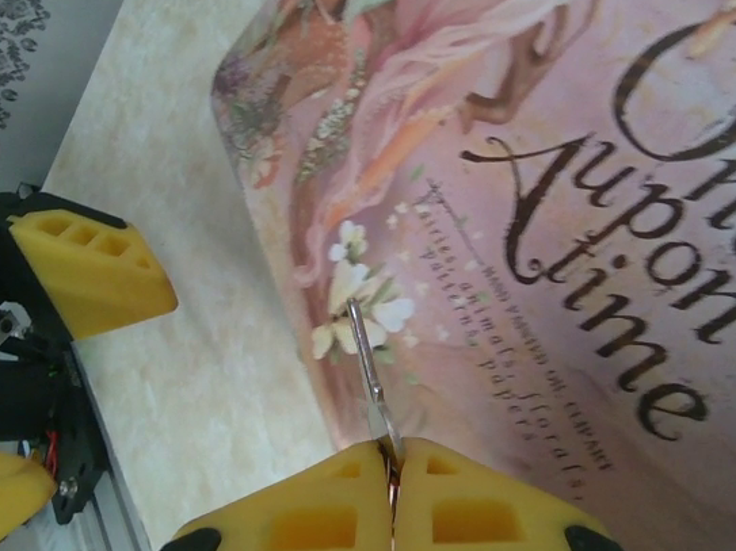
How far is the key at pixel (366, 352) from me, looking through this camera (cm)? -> 12.0
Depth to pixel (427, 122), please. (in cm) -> 13.3
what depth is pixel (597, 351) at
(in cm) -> 9.6
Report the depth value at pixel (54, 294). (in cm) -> 21.3
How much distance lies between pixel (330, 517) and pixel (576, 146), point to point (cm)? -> 8.3
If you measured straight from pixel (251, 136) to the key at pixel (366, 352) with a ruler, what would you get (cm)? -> 9.6
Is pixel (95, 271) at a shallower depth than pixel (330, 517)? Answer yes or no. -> no
